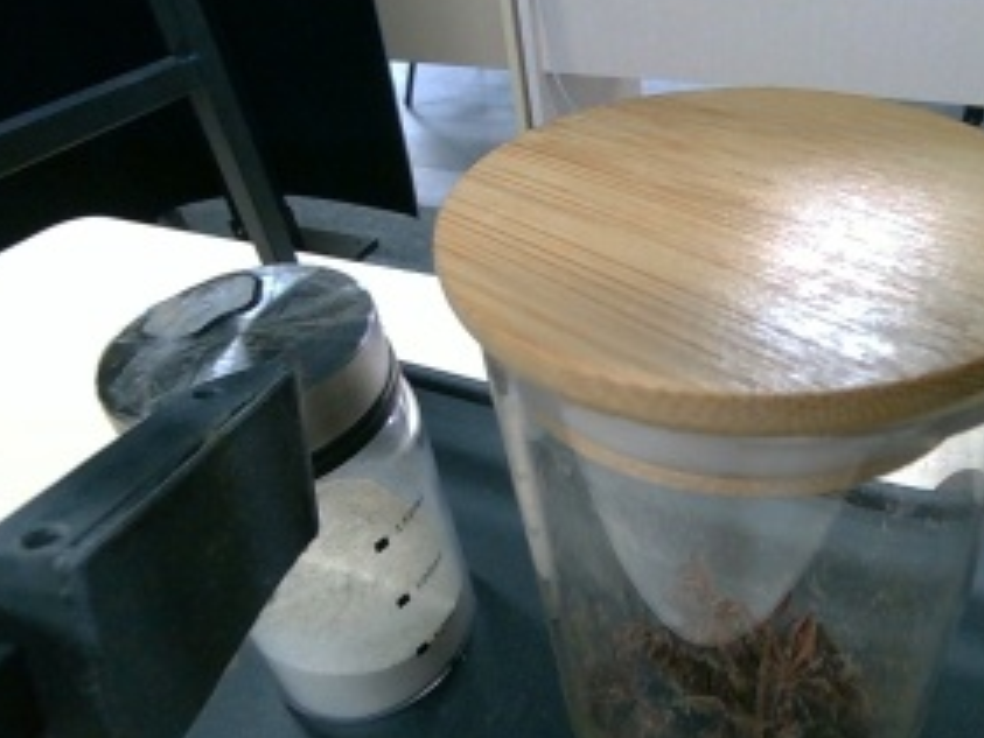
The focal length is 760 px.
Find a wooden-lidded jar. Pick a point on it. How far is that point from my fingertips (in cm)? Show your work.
Where the fingertips would meet: pixel (664, 395), depth ≈ 11.2 cm
Wooden-lidded jar: pixel (761, 271), depth ≈ 7.1 cm
Forward = object depth − fingertip depth = 7.1 − 11.2 = -4.1 cm
Right of the fingertips ≈ 0.6 cm
Down from the fingertips ≈ -1.5 cm
Straight-line distance = √(forward² + right² + down²) = √((-4.1)² + 0.6² + (-1.5)²) = 4.4 cm
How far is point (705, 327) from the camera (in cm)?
6.5
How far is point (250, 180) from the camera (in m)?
0.274
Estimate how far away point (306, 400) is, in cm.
14.1
